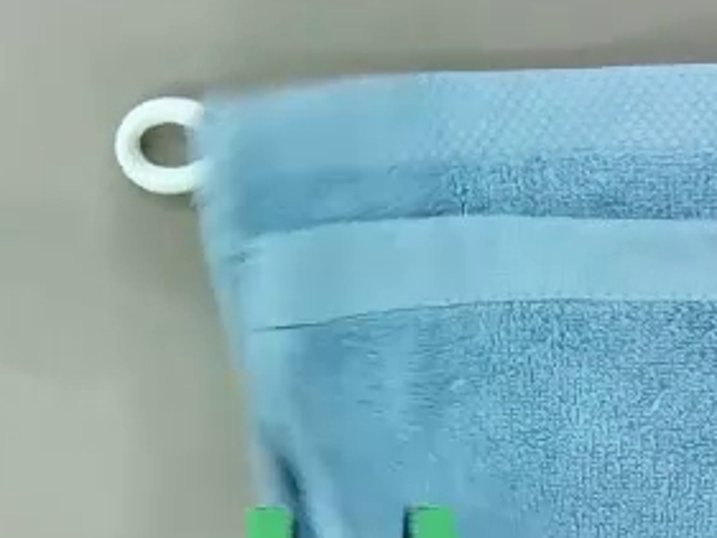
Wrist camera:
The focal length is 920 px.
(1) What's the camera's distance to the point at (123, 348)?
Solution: 8.4 in
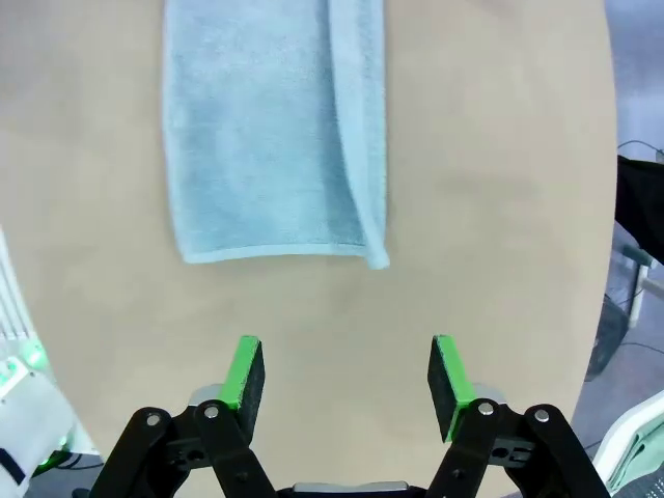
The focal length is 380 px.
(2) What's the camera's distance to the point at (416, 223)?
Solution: 11.4 in
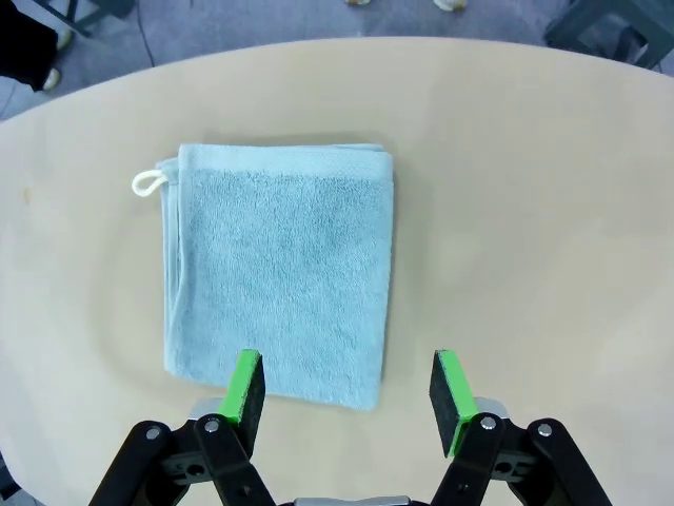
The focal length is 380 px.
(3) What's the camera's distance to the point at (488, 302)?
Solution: 9.9 in
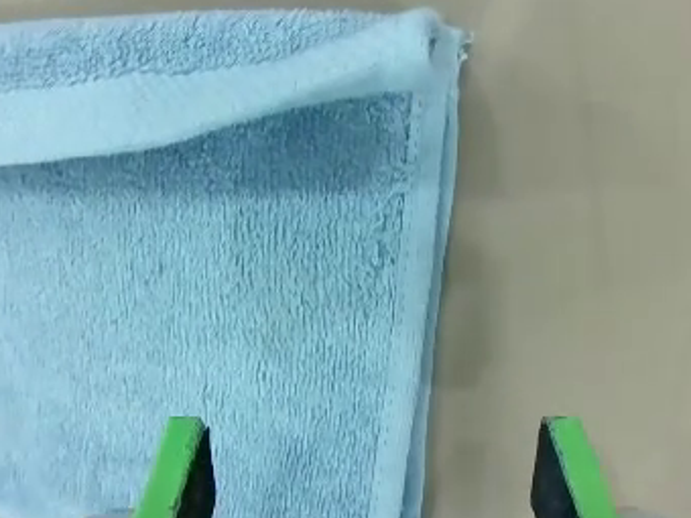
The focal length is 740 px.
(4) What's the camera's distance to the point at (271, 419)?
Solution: 7.7 in
